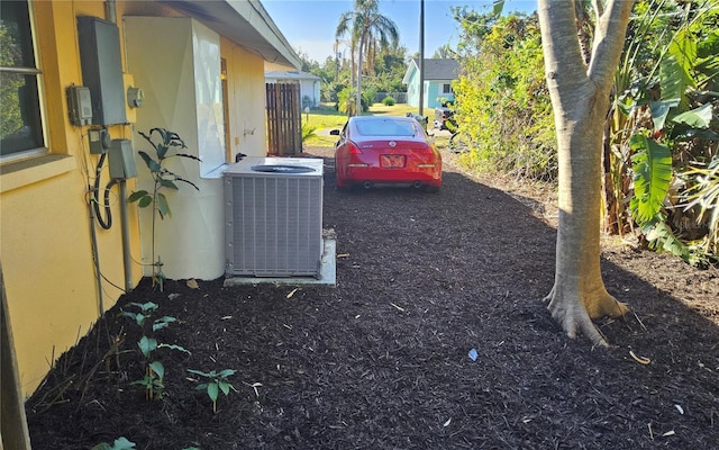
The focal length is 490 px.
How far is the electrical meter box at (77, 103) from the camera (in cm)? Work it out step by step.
Opposite edges: (77, 85), (81, 126)
Real span ~ 27.4 cm
Apparent span = sqrt((81 - 77)**2 + (126 - 85)**2) = 41 px
Distance from the camera = focal length * real span / apparent span = 490 * 27.4 / 41 = 327.5 cm
